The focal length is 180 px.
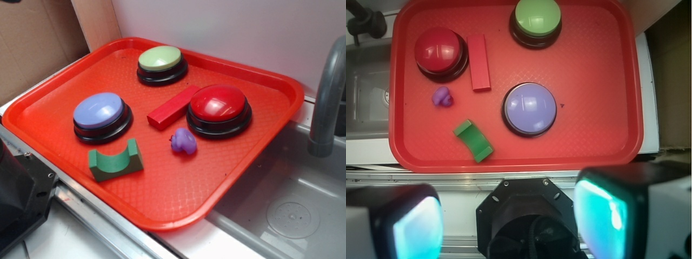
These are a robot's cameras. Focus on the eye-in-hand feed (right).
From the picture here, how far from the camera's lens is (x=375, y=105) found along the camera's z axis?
0.299 meters

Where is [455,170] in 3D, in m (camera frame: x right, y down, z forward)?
(-0.088, 0.061, 0.282)

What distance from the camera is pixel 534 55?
0.297 meters

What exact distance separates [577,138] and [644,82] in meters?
0.167

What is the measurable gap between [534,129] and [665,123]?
0.240 m

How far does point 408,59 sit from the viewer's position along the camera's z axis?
296 millimetres

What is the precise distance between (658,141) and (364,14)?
563 millimetres

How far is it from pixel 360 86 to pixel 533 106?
312 millimetres

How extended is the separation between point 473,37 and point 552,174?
257mm

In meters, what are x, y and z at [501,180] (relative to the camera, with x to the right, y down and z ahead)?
(-0.014, 0.078, 0.288)

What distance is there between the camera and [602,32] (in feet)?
0.987

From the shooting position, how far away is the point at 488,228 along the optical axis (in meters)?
0.261

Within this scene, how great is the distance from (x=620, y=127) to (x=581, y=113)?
0.072m

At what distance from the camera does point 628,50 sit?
11.51 inches

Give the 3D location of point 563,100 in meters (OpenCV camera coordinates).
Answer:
(0.088, -0.052, 0.295)

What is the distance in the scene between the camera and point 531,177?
282 mm

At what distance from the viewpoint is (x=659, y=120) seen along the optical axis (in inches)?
12.06

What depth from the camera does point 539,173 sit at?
283 millimetres
